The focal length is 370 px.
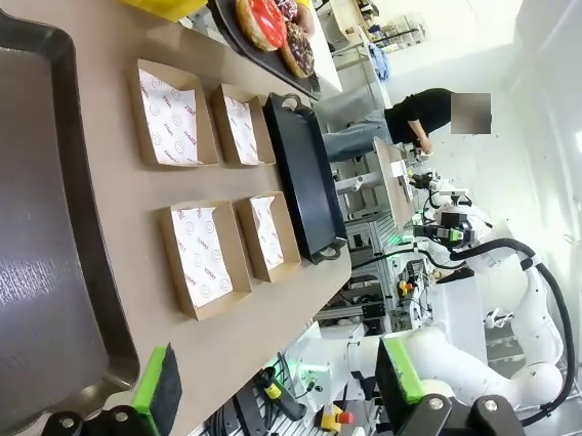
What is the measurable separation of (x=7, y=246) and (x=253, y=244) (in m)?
0.398

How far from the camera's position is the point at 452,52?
11.840 ft

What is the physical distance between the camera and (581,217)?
2.669m

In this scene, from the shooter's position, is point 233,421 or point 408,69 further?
point 408,69

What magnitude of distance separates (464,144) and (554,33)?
6.288 ft

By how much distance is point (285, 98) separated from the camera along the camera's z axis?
861 millimetres

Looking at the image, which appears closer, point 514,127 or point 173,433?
point 173,433

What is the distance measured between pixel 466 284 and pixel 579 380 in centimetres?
227.8

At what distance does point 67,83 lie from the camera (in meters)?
0.320

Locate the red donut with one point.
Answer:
[261, 17]

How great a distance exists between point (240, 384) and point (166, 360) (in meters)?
0.432

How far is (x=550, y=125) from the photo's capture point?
2857 mm

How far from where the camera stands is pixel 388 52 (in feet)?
13.328

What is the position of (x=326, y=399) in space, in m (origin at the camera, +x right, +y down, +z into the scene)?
(0.104, 0.515, 0.965)

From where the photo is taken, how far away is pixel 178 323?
1.401ft

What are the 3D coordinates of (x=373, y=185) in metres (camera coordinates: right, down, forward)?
(0.532, -0.209, 2.351)

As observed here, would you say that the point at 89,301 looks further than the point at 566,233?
No

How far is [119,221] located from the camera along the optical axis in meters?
0.382
